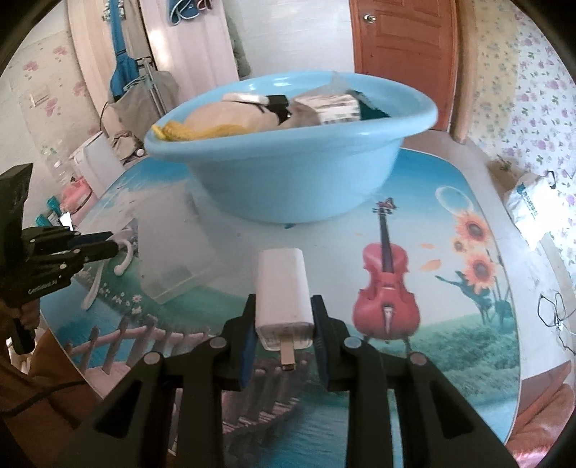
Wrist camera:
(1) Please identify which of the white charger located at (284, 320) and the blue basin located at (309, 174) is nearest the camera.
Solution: the white charger
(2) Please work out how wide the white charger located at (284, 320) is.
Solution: around 2.4 cm
